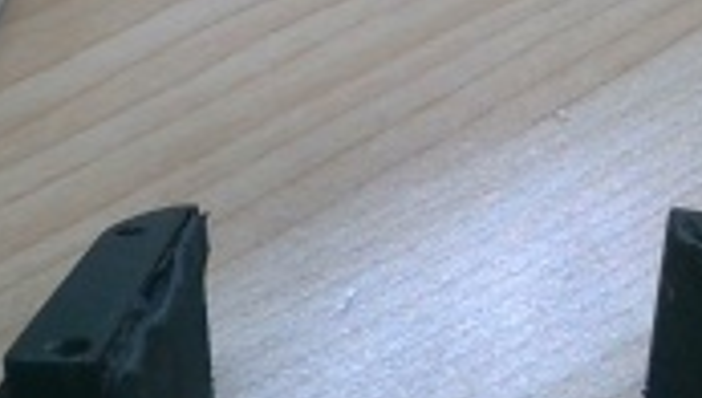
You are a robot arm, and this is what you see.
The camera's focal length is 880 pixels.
Q1. Measure the straight-line distance from the spot at pixel (x=6, y=249) to the spot at pixel (x=517, y=6). (in inches) Return JSON.
A1. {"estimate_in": 3.8}

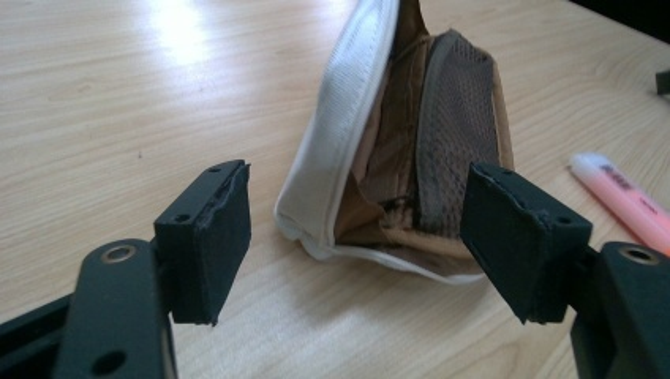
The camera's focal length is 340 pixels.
Q2. Measure the straight-line distance from the case at (x=411, y=149) to the spot at pixel (x=361, y=105). (in inches) Return JSON.
A2. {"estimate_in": 3.2}

